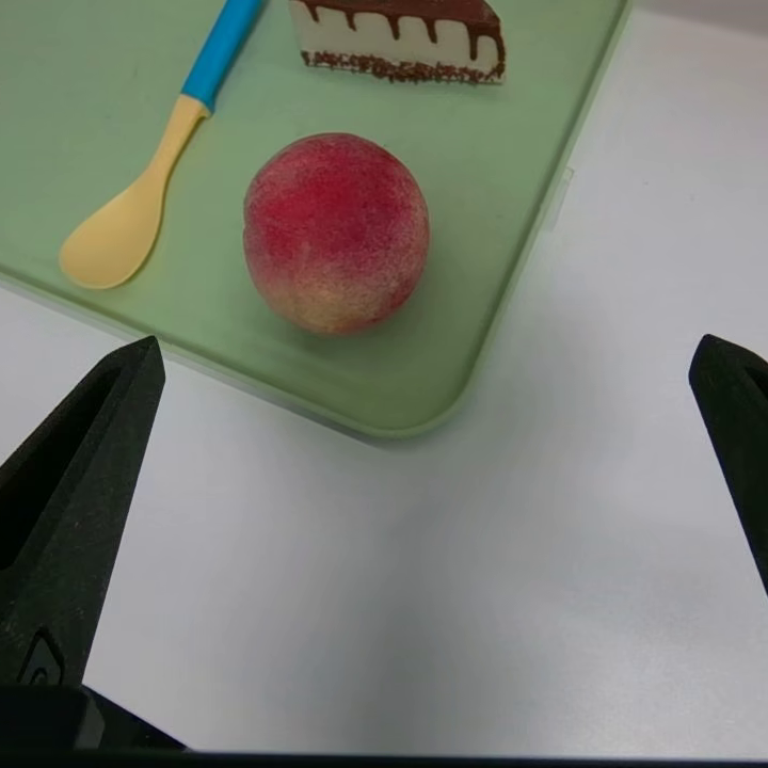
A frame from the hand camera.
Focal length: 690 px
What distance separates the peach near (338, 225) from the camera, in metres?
0.237 metres
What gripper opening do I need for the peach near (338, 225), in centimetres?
6.8 centimetres
